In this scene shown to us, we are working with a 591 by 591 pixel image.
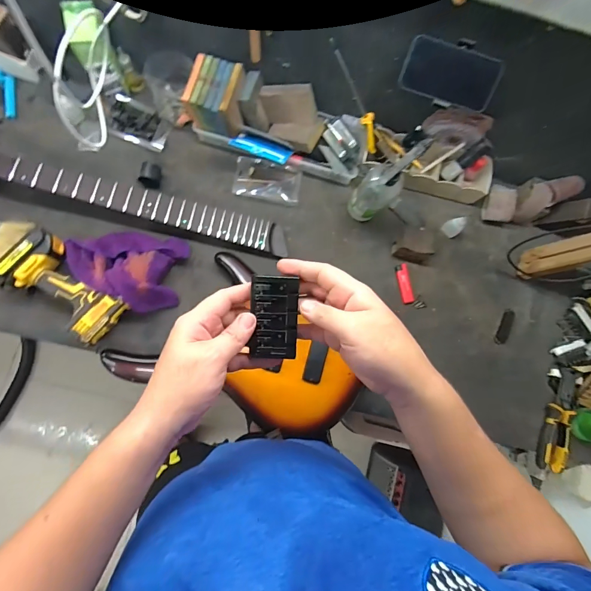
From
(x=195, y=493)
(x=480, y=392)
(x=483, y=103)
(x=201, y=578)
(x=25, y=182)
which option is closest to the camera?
(x=201, y=578)

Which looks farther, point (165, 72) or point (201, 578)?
point (165, 72)

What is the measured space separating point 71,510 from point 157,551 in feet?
0.252

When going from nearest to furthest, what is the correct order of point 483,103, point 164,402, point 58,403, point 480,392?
point 164,402, point 483,103, point 480,392, point 58,403

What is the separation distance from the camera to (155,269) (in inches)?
25.40

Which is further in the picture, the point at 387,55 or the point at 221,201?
the point at 221,201

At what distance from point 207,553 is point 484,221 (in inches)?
31.74

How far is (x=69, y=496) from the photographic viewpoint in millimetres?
283

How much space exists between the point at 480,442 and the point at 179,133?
75.7cm

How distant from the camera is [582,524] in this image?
0.717 m

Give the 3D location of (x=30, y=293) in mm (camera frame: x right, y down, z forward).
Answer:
(-497, -4, 648)

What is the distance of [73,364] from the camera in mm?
1386

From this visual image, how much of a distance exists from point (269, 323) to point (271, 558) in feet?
0.648

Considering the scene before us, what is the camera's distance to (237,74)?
639 mm

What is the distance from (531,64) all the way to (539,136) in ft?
0.426

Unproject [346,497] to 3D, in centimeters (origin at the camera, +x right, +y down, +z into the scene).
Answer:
(5.0, 19.8, 33.9)

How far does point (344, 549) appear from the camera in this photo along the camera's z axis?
0.785 feet

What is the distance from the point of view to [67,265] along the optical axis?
2.186 ft

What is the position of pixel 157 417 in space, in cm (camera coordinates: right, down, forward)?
(-12.0, 10.6, 30.0)

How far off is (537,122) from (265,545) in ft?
2.674

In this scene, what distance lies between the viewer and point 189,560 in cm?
25.8

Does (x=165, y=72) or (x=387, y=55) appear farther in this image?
(x=165, y=72)

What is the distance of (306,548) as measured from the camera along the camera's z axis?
250mm
